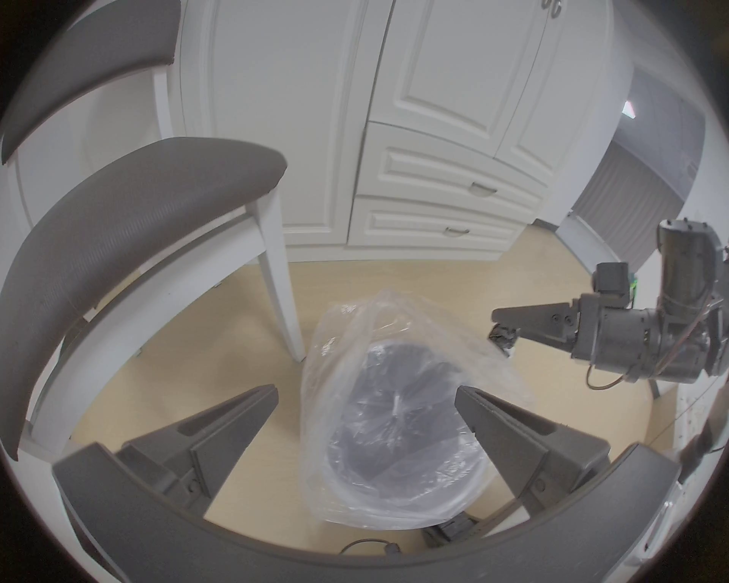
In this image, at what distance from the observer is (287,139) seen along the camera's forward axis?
0.343 m

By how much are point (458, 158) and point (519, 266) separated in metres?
0.825

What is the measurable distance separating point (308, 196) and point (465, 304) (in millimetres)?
621

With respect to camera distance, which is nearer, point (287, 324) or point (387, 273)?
point (287, 324)

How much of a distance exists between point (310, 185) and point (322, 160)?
0.071m

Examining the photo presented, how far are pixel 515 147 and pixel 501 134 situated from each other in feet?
0.257

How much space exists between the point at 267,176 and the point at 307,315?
45.0cm

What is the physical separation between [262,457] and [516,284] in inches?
45.37

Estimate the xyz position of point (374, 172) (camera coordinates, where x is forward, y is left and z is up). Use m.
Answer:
(0.438, -0.026, 0.295)

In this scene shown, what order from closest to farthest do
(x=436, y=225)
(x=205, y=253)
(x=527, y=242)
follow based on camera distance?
(x=205, y=253)
(x=436, y=225)
(x=527, y=242)

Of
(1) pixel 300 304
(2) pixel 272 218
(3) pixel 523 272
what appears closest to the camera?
(2) pixel 272 218

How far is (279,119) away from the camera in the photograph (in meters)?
0.305

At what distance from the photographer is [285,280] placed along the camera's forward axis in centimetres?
23.6

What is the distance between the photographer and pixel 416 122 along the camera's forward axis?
0.358m

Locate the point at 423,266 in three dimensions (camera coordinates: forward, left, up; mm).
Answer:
(753, -235, 100)

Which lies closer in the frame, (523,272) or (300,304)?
(300,304)

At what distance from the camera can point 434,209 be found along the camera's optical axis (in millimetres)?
572

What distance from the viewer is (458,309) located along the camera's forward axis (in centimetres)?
64.7

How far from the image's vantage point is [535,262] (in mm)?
1011

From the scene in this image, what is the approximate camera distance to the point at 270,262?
19.9 centimetres

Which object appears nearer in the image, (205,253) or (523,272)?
(205,253)

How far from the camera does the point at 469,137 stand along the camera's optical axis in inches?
15.54

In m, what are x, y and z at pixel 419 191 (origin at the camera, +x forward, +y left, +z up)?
(0.499, -0.153, 0.281)
